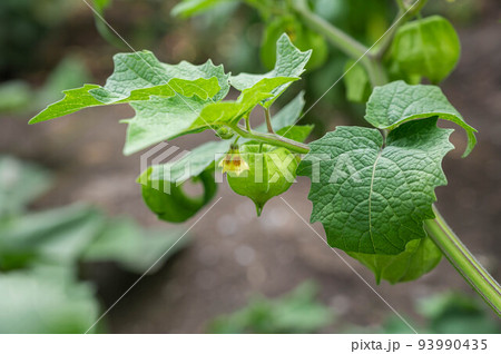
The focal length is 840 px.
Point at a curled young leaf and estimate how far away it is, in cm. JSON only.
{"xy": [413, 108], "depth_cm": 33.5}
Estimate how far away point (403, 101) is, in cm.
34.1
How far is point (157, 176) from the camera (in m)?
0.342
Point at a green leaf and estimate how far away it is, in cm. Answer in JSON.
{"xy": [141, 85], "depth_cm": 33.3}
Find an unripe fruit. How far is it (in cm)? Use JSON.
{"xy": [262, 173], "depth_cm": 31.3}
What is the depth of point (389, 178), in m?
0.308
